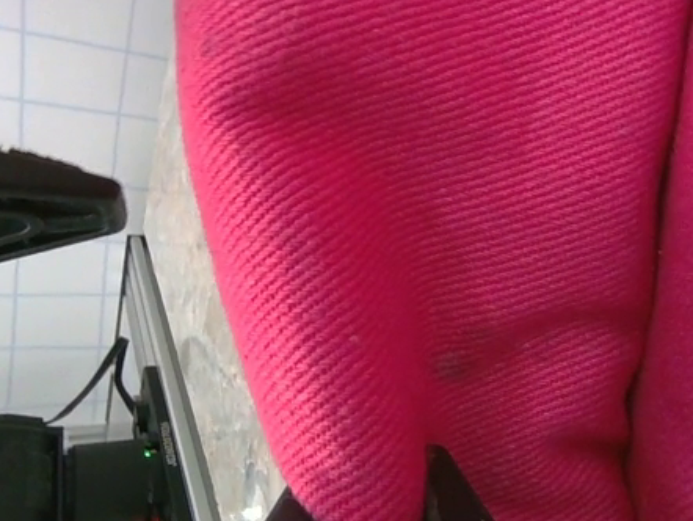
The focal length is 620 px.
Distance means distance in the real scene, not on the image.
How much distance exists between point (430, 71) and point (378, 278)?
0.102 feet

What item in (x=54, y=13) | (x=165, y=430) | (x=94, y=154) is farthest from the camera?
(x=94, y=154)

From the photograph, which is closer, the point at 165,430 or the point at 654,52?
the point at 654,52

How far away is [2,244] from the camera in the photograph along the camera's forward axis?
10.7cm

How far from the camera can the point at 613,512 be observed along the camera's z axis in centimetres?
9.9

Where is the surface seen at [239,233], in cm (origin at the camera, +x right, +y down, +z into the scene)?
(-1.4, -0.4, 8.1)

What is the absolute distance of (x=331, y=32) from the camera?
82mm

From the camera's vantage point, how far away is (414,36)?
0.280 ft

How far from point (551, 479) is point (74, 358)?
2.451ft

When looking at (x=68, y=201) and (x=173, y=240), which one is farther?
(x=173, y=240)

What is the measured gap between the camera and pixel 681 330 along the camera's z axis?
9.0 cm

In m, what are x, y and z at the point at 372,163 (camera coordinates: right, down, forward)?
(0.004, -0.014, 0.087)

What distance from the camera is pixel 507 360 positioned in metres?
0.100

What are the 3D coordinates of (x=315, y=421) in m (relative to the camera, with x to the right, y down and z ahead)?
(-0.004, 0.019, 0.072)

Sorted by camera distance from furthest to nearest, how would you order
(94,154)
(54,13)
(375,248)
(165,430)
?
(94,154)
(54,13)
(165,430)
(375,248)

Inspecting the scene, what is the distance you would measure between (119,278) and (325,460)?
698 mm

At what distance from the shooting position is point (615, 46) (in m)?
0.092

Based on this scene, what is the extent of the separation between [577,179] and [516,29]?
0.025 m

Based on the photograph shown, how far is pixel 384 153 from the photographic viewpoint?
0.088 meters

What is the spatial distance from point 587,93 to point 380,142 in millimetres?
34

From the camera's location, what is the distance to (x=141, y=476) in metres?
0.441

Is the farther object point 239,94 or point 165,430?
point 165,430

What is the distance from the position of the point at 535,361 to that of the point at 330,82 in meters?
0.055
